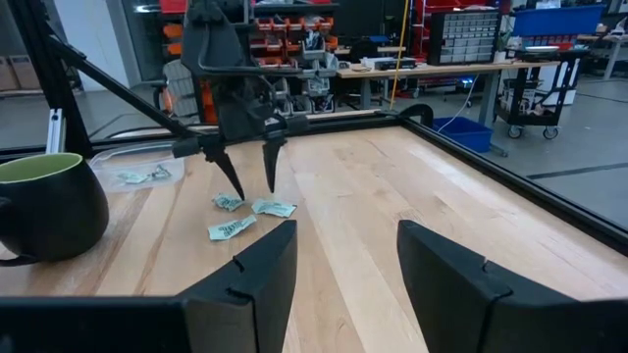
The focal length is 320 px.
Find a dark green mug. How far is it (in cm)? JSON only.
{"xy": [53, 199], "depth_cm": 32.3}
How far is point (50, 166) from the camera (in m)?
0.37
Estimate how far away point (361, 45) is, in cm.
335.8
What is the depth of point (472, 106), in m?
3.65
